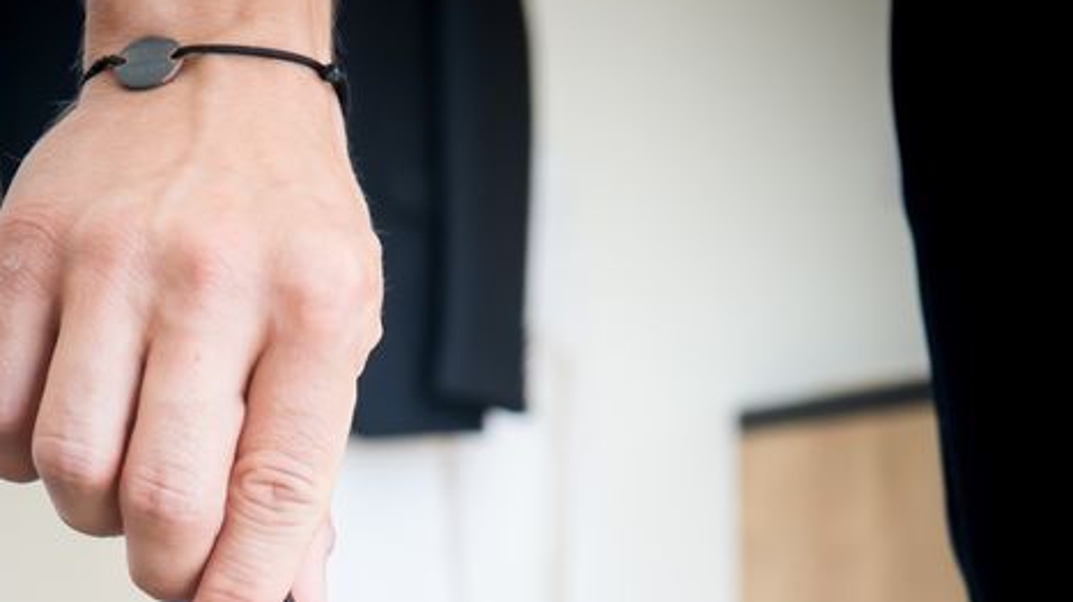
Going by depth from the camera, is point [904, 53] the nearer one relative to point [272, 12]?
A. No
B. Yes

A. No

So how far is point [191, 456] from the black cord bracelet at [171, 53]?
A. 107 mm
B. 223 mm
C. 155 mm
D. 74 mm

A. 107 mm

How far does the black cord bracelet lie from the point of view of this shot?
A. 439 mm
B. 3604 mm
C. 886 mm
D. 1787 mm

A. 439 mm

Checking: how far is point [256, 83] from my camera right now?
A. 230 mm
B. 439 mm

B. 439 mm

Camera-to-point [191, 456] range?
A. 84 mm
B. 395 mm
C. 182 mm
D. 38 mm

B. 395 mm

How far is point [904, 53] to point [272, 12]?
A. 116 mm
B. 197 mm

B. 197 mm

